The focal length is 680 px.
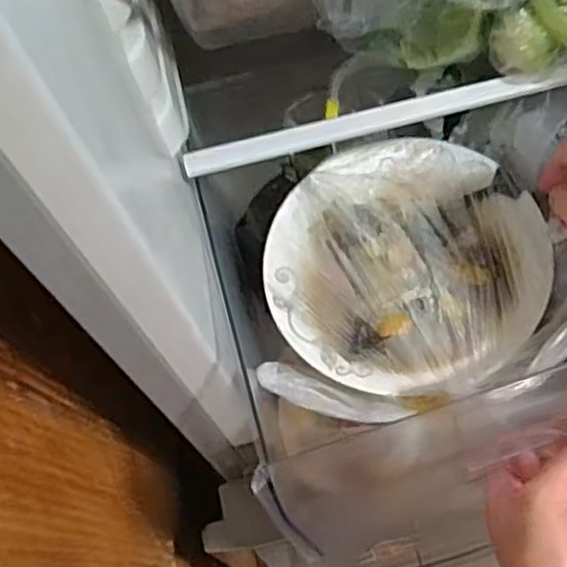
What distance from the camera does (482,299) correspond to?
1.415ft

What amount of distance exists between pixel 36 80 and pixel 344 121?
0.901ft

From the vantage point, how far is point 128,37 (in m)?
0.384

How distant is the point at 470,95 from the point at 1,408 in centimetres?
35.5

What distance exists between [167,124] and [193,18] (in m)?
0.096

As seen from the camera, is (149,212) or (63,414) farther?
(63,414)

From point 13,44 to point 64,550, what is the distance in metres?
0.316

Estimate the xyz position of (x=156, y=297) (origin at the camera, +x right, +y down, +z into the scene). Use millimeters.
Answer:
(-59, 8, 354)

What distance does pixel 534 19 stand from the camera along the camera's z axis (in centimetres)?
41.5

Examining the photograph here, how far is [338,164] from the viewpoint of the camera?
0.509 m

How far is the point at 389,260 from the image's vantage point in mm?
454

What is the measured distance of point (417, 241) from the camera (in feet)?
1.507

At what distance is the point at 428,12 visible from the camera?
400 millimetres

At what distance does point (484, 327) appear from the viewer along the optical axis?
0.426 meters

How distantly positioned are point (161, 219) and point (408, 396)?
0.180m

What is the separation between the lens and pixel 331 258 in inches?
18.52

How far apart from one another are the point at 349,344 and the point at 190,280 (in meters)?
0.112

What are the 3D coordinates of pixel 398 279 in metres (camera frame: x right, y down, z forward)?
(0.080, -0.003, 0.448)

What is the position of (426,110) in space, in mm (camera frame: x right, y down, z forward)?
(102, -120, 466)
